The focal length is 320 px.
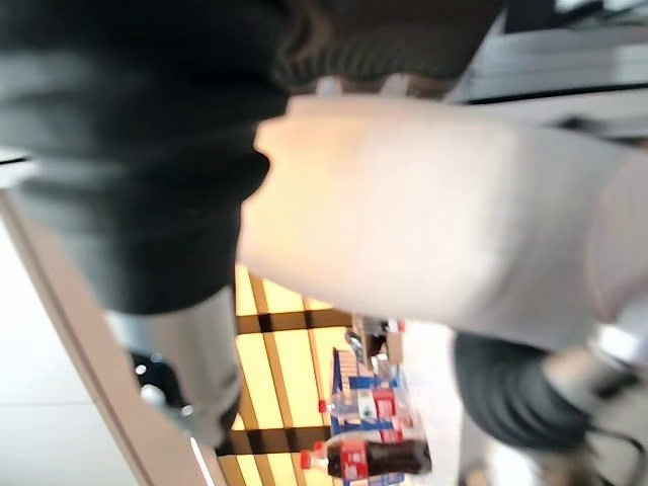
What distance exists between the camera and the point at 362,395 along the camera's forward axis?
2.740ft

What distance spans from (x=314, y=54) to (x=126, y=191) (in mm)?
51

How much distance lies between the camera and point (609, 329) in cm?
10.8

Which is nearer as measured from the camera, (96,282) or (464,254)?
(96,282)

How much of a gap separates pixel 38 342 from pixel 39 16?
0.95 meters

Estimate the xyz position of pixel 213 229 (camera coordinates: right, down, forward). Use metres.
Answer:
(-0.019, -0.006, 0.064)

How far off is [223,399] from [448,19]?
0.372 feet

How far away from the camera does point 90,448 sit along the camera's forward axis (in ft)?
2.81

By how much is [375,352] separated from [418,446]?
30.9 cm

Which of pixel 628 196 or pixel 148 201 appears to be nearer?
pixel 148 201

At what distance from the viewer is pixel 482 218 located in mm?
110

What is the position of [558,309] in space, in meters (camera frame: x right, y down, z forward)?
(0.090, 0.019, 0.116)

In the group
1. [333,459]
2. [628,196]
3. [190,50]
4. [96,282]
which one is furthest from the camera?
[333,459]

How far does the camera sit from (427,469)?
2.035ft

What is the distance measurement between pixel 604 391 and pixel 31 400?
1.11 metres

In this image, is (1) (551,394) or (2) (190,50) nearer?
(2) (190,50)

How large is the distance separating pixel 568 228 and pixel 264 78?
111mm

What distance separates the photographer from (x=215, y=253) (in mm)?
69

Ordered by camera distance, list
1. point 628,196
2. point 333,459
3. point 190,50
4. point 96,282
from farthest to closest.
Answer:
point 333,459 → point 628,196 → point 96,282 → point 190,50

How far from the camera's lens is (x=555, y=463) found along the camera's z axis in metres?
0.15

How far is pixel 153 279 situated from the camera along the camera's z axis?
0.07 metres

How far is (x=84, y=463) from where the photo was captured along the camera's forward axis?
0.88 meters

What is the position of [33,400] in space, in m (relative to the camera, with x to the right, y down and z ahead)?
(-0.701, 0.362, 0.805)
